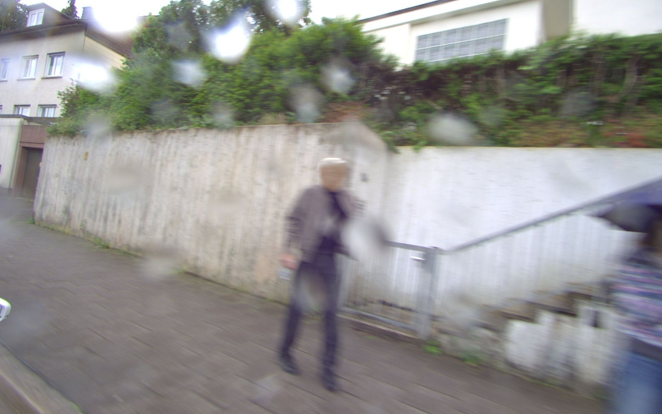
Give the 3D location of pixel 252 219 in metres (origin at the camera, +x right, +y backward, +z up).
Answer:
(-1.30, -5.75, -0.20)

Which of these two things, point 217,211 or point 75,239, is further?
point 75,239

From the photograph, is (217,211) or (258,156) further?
(217,211)

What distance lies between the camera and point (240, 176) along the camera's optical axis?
19.7 feet

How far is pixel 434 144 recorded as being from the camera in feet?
19.1

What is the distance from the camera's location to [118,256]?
7278 mm

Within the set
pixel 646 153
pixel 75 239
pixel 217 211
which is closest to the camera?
pixel 646 153

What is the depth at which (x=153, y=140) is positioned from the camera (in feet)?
24.9

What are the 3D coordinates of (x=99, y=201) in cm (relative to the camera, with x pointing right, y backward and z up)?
(-569, -856, 12)

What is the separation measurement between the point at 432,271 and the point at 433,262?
0.11 meters

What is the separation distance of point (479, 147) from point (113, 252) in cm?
771

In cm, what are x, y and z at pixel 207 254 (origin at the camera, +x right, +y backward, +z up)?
(-223, -623, -83)

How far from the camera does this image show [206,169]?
6.52 meters

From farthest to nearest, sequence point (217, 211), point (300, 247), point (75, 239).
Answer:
point (75, 239), point (217, 211), point (300, 247)

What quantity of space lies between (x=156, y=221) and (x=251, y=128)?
2.99m

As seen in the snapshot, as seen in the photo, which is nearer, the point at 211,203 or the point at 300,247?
the point at 300,247

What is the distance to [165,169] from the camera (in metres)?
7.23

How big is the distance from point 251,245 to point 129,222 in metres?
3.81

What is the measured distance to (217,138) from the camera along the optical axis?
21.2 feet

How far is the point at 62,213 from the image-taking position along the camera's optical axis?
9629 mm

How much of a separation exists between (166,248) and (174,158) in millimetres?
1744

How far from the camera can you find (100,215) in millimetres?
8491

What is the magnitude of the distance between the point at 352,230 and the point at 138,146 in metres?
6.81
